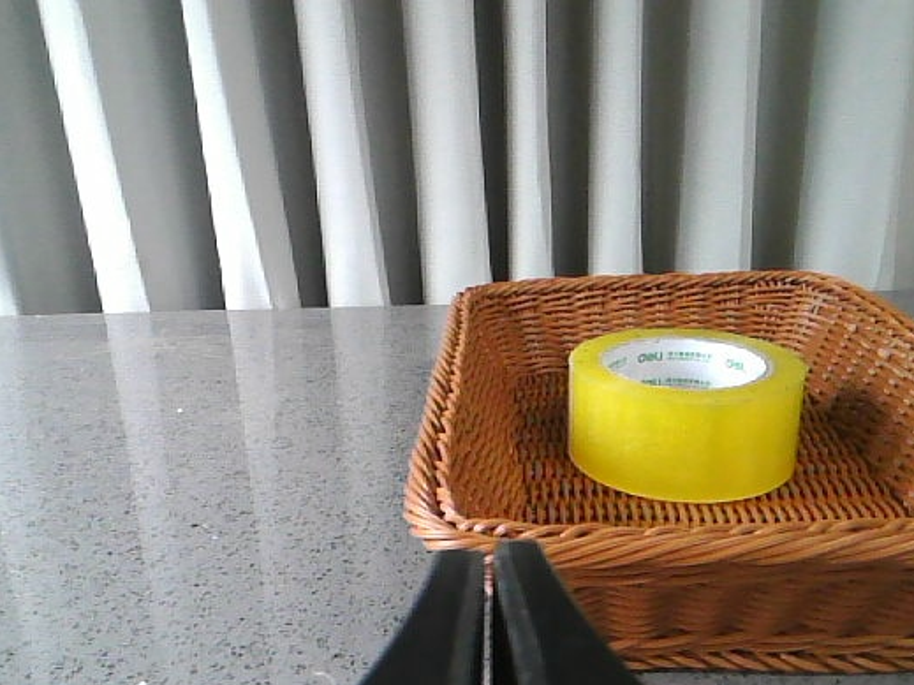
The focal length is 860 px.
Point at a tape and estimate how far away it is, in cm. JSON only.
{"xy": [685, 414], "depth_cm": 37.6}
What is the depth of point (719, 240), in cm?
75.7
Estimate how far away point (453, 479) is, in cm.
32.4
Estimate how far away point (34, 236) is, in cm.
77.2
